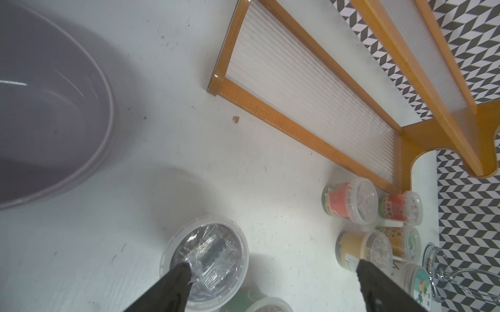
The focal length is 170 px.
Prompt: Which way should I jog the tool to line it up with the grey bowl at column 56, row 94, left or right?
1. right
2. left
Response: 2

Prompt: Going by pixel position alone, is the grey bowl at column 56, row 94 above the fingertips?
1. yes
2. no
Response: 1

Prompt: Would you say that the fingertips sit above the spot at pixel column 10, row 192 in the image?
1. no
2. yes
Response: 1

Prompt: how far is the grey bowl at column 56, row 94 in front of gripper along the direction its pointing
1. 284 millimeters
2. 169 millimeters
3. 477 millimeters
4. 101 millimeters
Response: 4

